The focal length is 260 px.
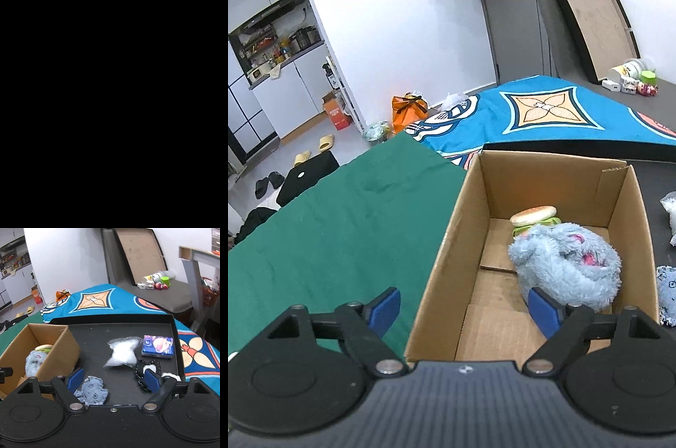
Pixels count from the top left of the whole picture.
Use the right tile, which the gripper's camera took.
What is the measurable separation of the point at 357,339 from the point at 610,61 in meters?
0.86

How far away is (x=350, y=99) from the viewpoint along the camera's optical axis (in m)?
1.23

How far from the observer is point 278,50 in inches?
63.87

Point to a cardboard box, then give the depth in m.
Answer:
[465,220], 0.207 m

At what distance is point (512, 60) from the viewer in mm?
1237

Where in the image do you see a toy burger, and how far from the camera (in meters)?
(533, 217), 0.219 meters

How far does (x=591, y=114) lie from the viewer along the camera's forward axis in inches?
15.57

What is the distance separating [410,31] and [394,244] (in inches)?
49.86

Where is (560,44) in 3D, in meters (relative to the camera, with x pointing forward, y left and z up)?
(0.524, -0.286, 0.493)

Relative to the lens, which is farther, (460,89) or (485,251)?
(460,89)

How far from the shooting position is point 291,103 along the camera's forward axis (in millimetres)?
1826

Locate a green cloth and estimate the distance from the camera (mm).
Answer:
(331, 224), 387 mm

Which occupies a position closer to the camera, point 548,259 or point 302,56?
point 548,259

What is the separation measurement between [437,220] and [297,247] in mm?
249

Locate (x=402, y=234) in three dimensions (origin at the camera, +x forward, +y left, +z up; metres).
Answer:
(0.333, 0.065, -0.014)

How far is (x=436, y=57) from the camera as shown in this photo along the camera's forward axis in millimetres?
1206

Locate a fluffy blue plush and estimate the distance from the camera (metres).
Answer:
[567, 265], 0.172 metres

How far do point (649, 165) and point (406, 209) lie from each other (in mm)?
365

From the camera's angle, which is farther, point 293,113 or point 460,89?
point 293,113

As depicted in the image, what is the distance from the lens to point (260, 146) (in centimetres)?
224.8

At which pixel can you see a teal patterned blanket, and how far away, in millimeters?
(538, 110), 443 millimeters

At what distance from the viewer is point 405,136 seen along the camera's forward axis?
1.649ft
